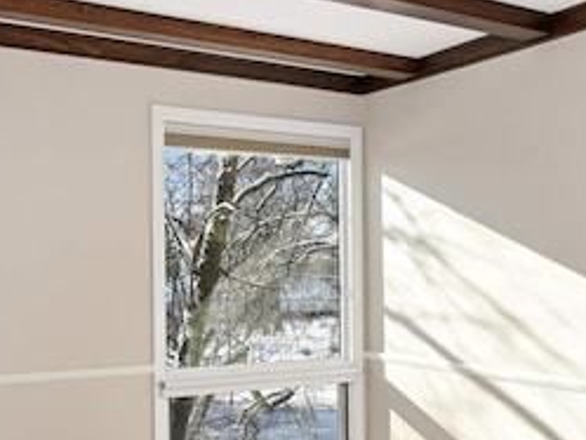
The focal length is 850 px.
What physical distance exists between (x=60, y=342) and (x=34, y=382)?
0.76 ft

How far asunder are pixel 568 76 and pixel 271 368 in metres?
2.28

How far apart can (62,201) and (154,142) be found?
1.91ft

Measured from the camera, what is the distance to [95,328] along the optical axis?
434cm

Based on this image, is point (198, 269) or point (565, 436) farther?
point (198, 269)

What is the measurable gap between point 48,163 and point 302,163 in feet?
4.97

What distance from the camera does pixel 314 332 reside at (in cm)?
505

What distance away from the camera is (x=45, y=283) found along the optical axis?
13.9 feet

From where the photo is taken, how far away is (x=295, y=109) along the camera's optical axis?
16.3ft

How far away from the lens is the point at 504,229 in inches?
162

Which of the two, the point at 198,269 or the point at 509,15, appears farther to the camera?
the point at 198,269

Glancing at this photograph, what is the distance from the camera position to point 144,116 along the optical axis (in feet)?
14.9

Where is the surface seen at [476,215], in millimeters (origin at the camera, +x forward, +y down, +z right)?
(4289, -19, 936)

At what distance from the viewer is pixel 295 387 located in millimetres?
4938

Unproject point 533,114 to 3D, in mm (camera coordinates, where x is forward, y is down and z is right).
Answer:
(4002, -495, 1135)

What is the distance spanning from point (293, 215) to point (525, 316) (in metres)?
1.61

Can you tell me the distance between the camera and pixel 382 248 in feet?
16.4

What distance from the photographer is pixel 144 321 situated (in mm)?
4484

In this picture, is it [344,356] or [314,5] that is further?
[344,356]

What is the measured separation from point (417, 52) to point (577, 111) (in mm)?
1088

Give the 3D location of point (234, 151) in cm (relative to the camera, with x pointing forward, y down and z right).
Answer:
(480, -38, -33)
